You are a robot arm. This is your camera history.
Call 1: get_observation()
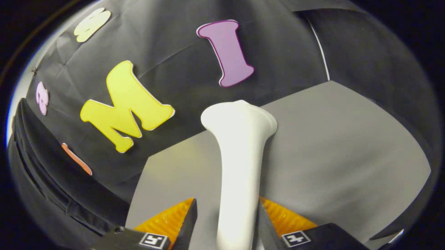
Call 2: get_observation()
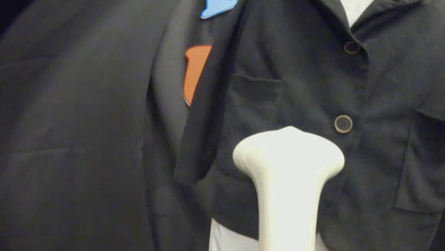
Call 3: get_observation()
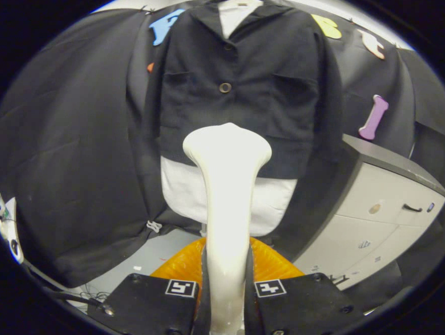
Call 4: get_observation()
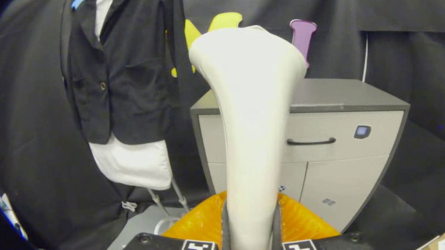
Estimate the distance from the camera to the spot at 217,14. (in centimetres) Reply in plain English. 72.5cm or so.
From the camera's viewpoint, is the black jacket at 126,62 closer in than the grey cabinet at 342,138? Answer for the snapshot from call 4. No
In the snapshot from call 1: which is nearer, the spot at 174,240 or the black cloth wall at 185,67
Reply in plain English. Looks like the spot at 174,240.
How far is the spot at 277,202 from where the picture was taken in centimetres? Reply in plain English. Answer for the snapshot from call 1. Approximately 11.7cm.
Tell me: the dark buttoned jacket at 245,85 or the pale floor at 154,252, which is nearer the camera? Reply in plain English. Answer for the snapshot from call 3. The nearer one is the dark buttoned jacket.
